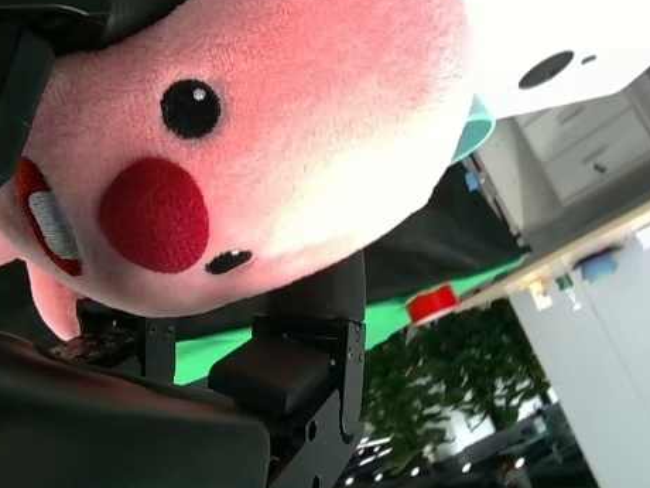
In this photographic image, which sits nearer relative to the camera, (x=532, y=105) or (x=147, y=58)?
(x=147, y=58)

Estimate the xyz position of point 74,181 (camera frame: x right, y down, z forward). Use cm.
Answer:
(-3.6, -0.9, 7.8)

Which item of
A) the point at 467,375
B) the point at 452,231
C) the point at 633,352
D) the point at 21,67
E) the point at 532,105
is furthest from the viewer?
the point at 467,375

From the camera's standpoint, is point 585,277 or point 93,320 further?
point 585,277

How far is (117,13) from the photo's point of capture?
0.072m

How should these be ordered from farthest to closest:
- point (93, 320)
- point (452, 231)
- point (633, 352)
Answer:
point (633, 352) → point (452, 231) → point (93, 320)

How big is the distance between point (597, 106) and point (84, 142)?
1.912 metres

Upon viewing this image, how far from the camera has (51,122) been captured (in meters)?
0.074

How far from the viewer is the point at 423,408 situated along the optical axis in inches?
185.95

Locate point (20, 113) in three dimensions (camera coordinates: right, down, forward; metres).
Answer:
(-0.036, -0.015, 0.064)

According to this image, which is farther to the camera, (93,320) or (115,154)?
(93,320)

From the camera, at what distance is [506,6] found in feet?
1.449

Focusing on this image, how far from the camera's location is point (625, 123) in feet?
5.555

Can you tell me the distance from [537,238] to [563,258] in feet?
0.371

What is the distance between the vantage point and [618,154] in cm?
172.6

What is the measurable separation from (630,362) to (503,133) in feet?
3.412

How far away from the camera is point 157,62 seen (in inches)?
2.97

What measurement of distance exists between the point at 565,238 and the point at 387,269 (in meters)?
1.244

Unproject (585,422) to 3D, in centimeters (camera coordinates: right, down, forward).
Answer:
(113.2, 77.7, 245.0)

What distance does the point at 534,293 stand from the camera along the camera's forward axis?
7.985 ft

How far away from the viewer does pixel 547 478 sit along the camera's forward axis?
3568 mm

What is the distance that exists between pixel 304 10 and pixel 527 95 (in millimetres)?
599

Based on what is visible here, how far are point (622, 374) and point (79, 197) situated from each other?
2.544 metres
